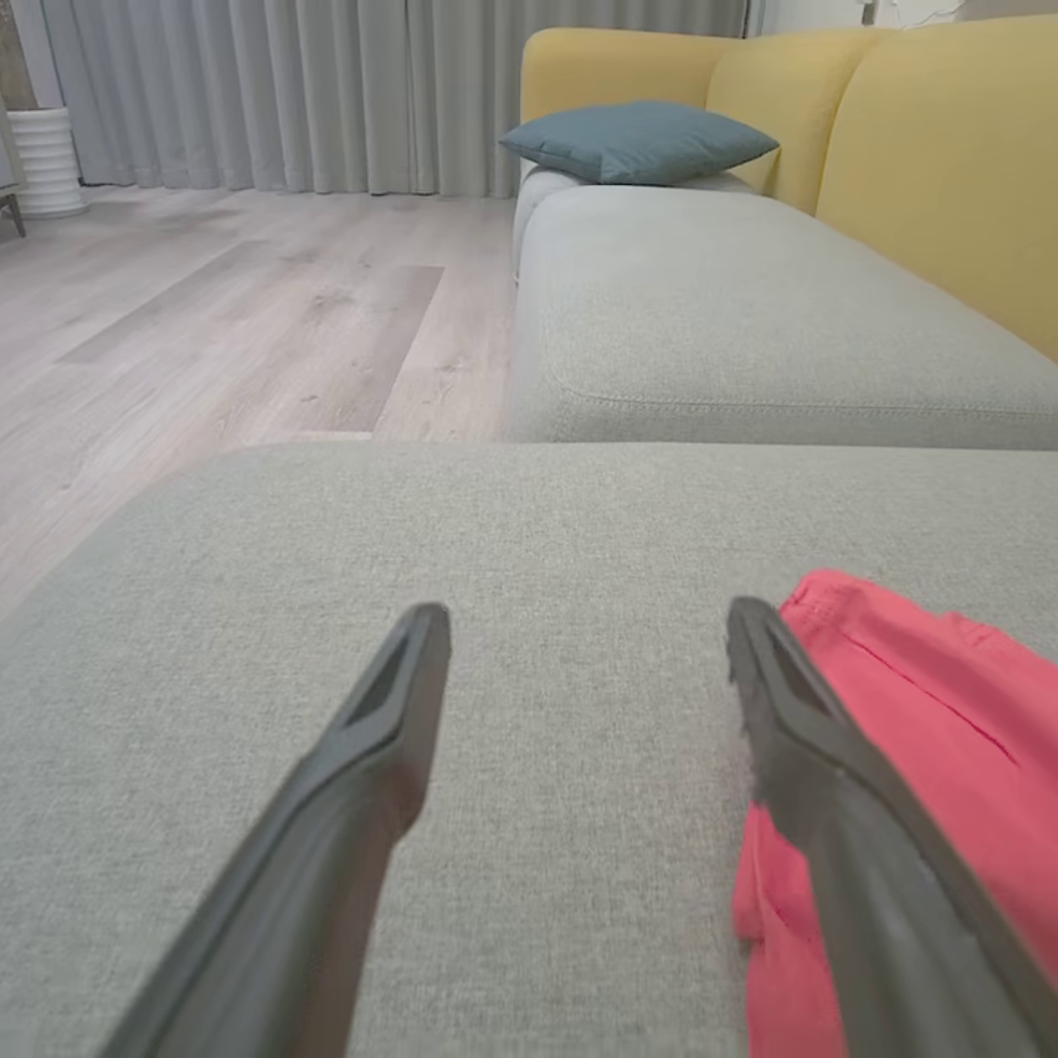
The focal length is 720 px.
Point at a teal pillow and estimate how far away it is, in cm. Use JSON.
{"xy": [647, 141], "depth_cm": 152.4}
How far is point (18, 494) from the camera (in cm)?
104.9
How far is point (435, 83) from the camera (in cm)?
315.4
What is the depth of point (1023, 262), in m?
0.839
